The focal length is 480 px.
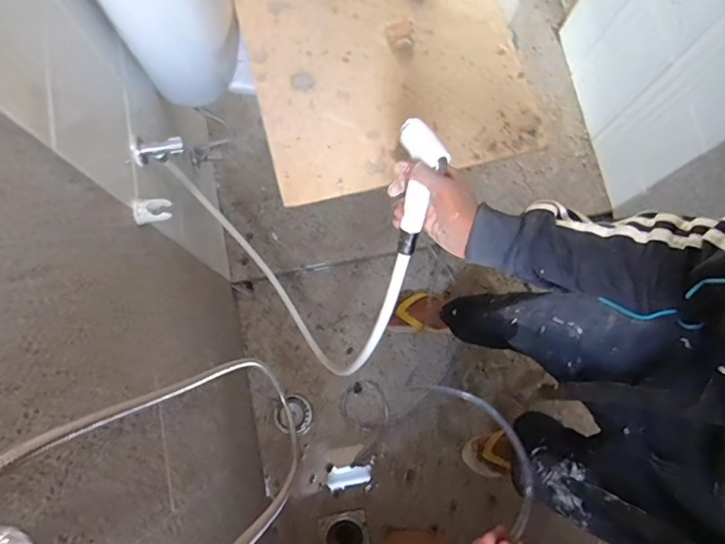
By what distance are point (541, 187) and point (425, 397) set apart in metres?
0.639

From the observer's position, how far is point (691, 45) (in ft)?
3.428

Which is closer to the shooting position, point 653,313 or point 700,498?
point 653,313

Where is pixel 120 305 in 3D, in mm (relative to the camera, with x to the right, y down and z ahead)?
(-285, 39, 565)

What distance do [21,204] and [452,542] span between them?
1088 millimetres

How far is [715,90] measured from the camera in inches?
43.62

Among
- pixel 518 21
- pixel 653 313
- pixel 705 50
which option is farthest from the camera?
pixel 518 21

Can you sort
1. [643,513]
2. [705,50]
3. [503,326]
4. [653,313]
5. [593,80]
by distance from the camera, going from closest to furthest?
[653,313] < [643,513] < [503,326] < [705,50] < [593,80]

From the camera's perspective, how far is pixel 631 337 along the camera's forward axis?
597 millimetres

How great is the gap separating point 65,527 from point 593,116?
147.4 cm

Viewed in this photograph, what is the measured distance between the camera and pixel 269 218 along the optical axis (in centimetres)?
125.8

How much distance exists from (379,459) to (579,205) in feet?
2.812

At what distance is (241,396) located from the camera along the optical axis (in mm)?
1170

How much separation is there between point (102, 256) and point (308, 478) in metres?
0.824

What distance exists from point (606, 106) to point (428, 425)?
988mm

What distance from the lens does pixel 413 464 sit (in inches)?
46.88

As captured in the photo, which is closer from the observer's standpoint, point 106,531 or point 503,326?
point 106,531

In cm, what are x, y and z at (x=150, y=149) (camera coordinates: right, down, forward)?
(-31.8, -18.4, 71.8)

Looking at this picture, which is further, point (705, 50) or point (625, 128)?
point (625, 128)

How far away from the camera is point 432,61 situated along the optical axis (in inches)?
33.37

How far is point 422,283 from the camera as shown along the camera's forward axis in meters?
1.233

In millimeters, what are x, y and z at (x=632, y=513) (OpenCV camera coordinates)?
(319, 286, 566)

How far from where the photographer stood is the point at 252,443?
3.704ft
